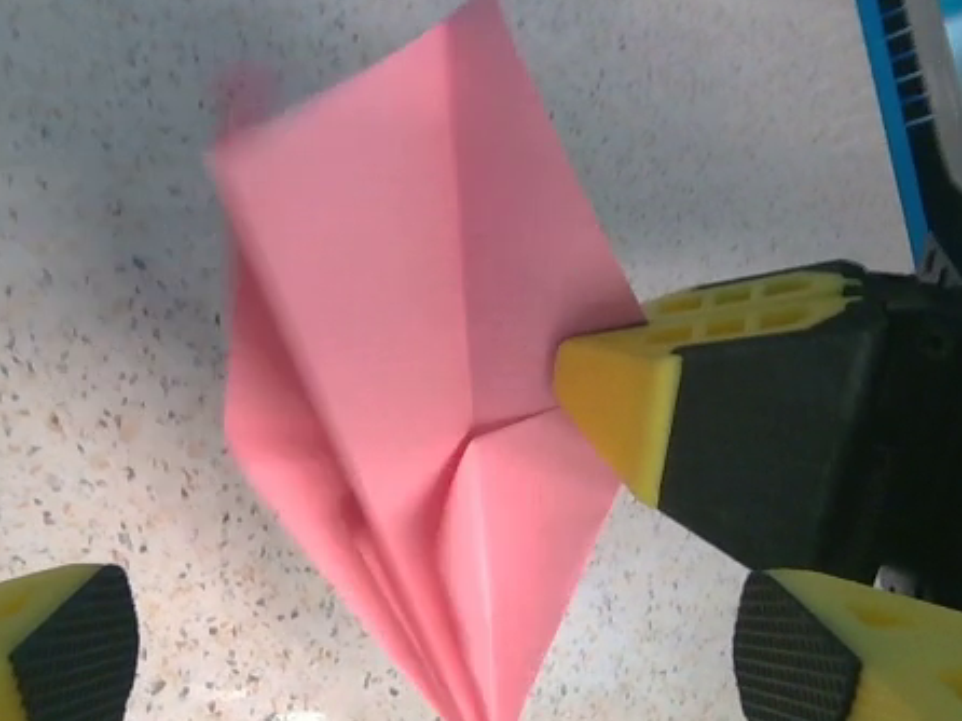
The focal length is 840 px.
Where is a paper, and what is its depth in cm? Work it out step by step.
Position in the image: (425, 249)
Opposite edges: (308, 104), (553, 635)
Span in pixels = sqrt((553 - 308)^2 + (635 - 104)^2) = 585 px
Physical span: about 14.4 cm
Distance from the camera = focal length * physical span / span in pixels = 840 * 14.4 / 585 = 20.7 cm
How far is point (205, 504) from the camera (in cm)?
24.8
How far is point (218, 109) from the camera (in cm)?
27.5
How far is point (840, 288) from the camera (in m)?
0.176
